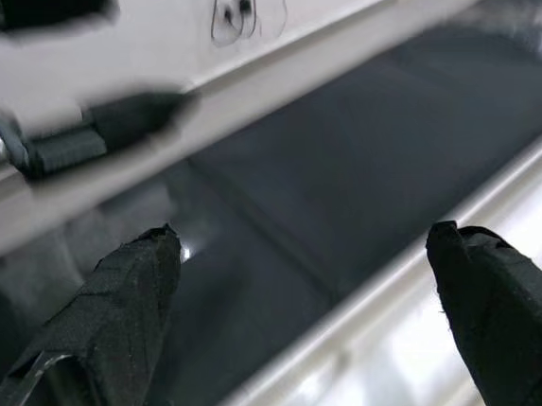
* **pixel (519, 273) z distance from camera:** 72 mm
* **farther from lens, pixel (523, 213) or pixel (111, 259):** pixel (523, 213)
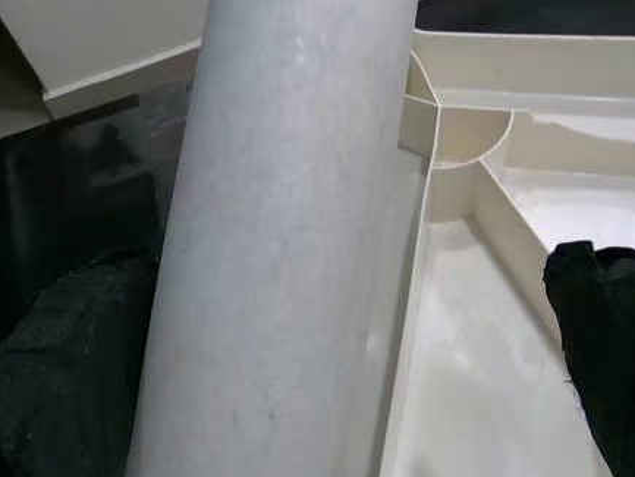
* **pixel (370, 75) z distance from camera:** 77 mm
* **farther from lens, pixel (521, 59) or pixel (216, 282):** pixel (521, 59)
